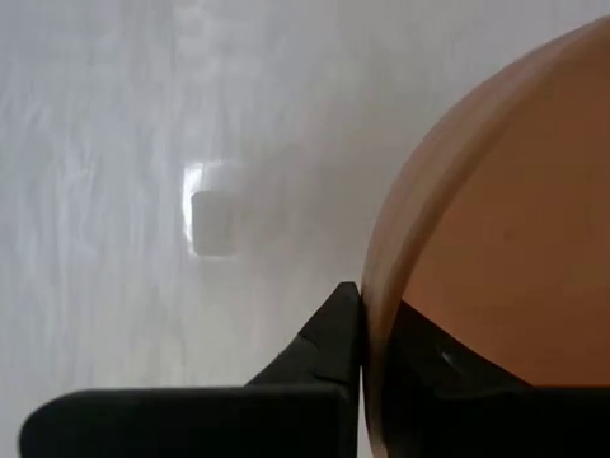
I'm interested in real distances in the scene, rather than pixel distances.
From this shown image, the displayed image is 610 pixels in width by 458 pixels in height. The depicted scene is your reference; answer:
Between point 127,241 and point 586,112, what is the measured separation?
0.197 m

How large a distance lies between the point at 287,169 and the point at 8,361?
17.1 cm

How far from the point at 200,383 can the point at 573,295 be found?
0.181 metres

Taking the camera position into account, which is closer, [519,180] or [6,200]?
[519,180]

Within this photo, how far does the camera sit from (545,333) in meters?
0.125

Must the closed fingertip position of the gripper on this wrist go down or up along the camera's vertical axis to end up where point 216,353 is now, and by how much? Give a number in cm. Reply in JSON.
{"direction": "down", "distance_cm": 4.6}

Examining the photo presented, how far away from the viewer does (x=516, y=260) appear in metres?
0.119

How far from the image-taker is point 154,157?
206mm

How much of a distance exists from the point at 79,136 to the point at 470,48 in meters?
0.201

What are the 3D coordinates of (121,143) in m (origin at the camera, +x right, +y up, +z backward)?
(-0.089, 0.042, -0.204)

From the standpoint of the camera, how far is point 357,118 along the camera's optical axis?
0.210m

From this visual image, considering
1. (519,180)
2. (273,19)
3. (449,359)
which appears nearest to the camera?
(449,359)

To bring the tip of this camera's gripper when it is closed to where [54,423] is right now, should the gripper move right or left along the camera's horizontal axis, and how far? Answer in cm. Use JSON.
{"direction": "left", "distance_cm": 3.7}

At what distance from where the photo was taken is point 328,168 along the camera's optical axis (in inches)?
8.34

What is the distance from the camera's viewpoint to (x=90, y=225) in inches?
8.16

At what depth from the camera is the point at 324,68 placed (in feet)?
0.677

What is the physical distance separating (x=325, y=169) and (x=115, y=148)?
10.4cm

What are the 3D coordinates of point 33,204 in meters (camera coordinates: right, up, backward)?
(-0.131, 0.012, -0.204)

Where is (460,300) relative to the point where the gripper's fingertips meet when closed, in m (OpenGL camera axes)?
(0.031, -0.001, -0.012)

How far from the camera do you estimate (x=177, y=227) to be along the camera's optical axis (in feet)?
0.690

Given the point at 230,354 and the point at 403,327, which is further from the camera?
the point at 230,354

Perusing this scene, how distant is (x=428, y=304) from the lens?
11.9 cm

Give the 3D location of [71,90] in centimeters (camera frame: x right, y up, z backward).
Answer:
(-11.1, 6.5, -20.0)

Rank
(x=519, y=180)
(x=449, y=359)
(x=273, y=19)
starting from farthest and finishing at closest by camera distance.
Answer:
(x=273, y=19) → (x=519, y=180) → (x=449, y=359)

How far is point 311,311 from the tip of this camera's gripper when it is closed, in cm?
11.4

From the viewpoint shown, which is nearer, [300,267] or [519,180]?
[519,180]

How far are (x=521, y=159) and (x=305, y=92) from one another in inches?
4.88
